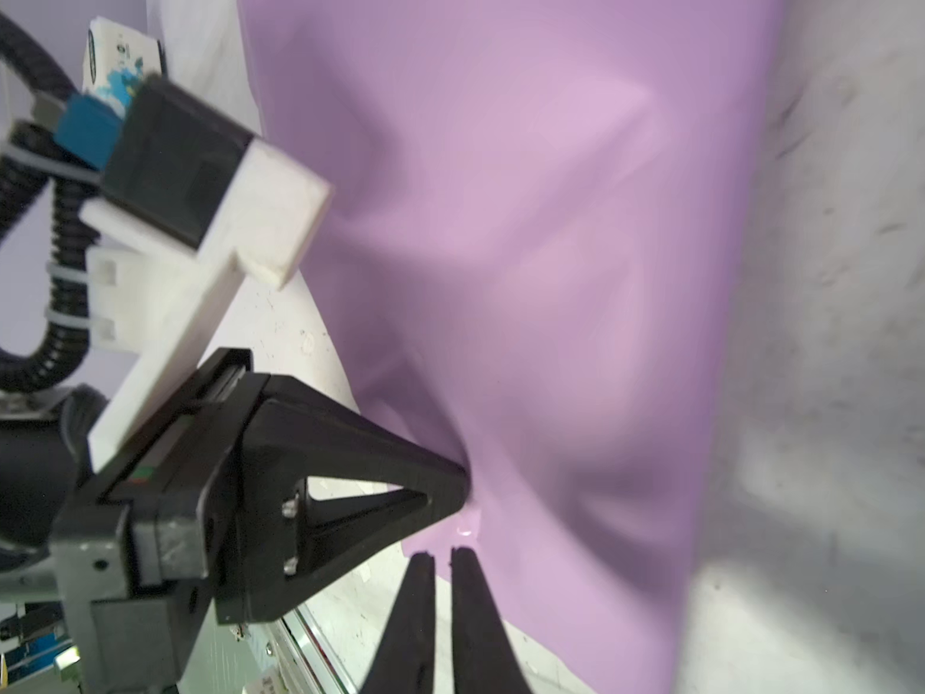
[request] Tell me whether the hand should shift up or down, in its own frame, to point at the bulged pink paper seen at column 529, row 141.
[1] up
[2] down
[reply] 1
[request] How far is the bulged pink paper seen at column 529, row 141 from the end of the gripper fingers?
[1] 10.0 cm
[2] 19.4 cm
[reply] 1
